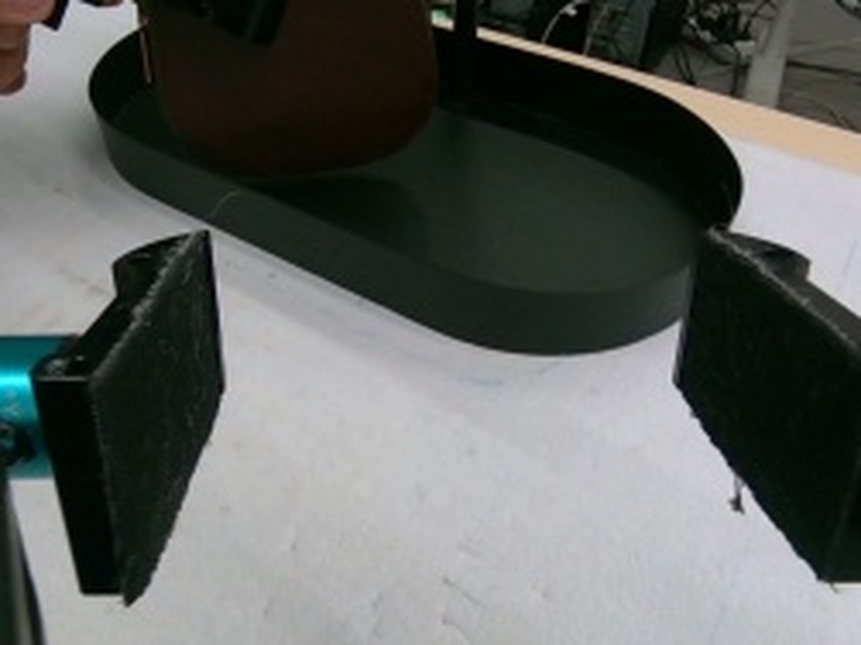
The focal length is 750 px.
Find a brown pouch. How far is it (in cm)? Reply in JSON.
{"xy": [296, 108], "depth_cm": 29.7}
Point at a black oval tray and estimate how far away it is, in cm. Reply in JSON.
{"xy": [516, 231], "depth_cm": 30.6}
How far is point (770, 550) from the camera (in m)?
0.206
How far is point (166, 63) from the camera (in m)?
0.283
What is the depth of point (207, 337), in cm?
11.4
